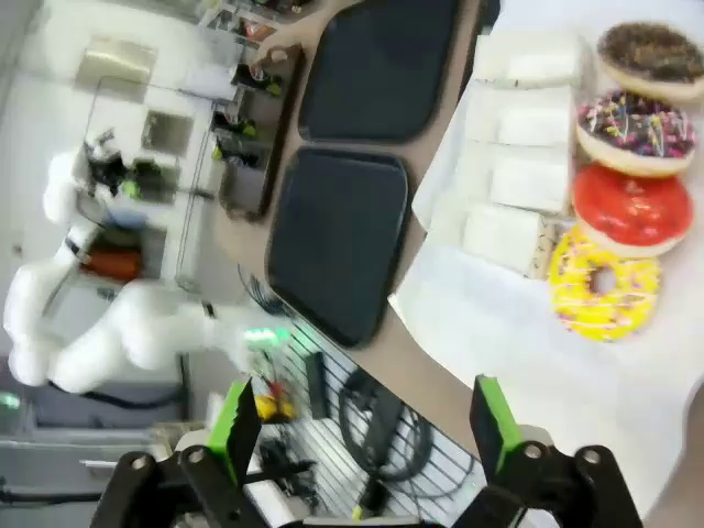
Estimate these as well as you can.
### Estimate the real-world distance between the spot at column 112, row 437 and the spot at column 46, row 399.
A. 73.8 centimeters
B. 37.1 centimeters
A

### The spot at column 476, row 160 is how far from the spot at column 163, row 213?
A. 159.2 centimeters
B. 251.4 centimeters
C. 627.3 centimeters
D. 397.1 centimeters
D

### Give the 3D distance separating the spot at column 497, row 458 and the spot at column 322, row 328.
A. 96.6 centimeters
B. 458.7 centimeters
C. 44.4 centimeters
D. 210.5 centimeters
C

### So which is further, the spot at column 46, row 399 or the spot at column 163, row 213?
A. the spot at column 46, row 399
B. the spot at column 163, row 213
B

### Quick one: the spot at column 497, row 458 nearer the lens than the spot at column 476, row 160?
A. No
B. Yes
B

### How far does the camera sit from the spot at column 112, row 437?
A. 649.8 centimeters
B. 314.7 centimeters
B

